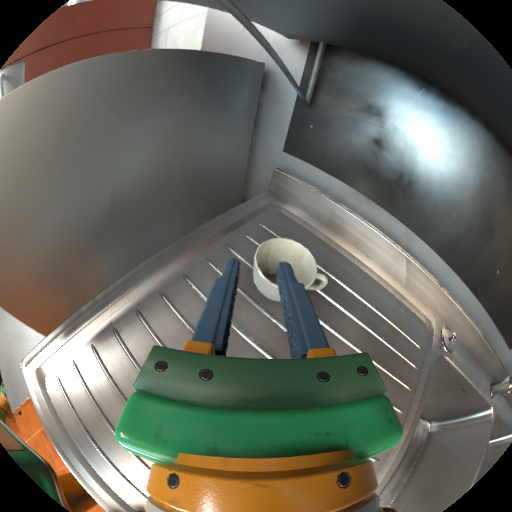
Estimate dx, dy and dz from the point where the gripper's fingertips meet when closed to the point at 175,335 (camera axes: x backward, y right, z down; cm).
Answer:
(-4.8, -10.5, 9.0)

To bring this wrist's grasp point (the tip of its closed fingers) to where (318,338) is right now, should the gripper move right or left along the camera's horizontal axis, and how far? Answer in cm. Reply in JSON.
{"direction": "right", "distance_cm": 2.7}

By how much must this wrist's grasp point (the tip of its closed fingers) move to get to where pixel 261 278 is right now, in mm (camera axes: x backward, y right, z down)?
(-54, 4, 15)

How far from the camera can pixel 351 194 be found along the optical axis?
1.114ft

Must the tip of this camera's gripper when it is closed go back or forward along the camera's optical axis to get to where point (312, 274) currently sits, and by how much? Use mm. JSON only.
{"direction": "forward", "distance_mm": 74}

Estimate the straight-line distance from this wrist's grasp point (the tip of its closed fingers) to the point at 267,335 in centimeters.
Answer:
11.8

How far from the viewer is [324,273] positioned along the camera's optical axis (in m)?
0.320

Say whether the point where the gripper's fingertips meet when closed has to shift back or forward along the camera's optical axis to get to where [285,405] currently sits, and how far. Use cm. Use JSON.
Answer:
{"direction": "back", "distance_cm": 12.7}

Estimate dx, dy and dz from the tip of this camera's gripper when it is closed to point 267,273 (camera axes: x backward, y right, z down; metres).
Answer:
(-0.124, 0.015, 0.015)

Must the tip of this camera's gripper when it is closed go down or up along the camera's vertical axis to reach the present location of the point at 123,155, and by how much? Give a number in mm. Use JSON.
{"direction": "up", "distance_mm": 161}

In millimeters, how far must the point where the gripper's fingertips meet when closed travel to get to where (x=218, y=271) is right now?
133

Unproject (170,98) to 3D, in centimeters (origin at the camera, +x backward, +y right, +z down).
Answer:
(-20.0, -13.0, -24.0)

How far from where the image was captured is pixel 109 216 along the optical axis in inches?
9.81

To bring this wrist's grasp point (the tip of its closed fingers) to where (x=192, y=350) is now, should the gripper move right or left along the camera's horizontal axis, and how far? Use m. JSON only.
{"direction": "left", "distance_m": 0.027}

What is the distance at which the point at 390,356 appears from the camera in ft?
0.758

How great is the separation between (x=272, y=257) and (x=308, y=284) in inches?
3.20

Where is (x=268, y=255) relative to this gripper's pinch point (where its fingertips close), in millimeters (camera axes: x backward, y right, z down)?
(-111, 16, -12)

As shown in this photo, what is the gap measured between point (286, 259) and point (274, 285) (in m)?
0.083

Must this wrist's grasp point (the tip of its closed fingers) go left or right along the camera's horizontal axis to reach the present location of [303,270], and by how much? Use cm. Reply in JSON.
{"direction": "right", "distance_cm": 6.7}

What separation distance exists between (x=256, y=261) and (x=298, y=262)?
78mm
